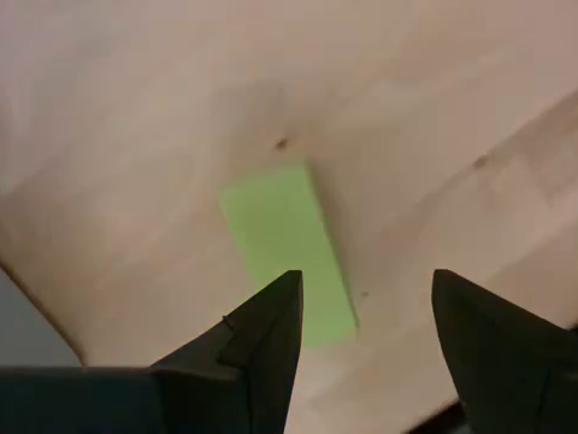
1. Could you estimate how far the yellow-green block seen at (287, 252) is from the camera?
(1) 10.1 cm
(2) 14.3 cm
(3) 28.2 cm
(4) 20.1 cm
2
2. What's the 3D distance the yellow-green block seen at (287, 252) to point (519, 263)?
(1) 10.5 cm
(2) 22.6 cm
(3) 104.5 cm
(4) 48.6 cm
1
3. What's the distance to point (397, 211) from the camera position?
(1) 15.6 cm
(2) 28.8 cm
1
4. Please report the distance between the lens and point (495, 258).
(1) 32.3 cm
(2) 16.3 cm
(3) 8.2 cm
2
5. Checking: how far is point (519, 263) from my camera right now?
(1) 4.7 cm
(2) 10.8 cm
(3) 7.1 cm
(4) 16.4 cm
4
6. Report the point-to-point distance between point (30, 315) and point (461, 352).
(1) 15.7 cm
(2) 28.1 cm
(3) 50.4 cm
1
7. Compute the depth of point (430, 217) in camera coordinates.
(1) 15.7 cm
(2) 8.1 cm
1
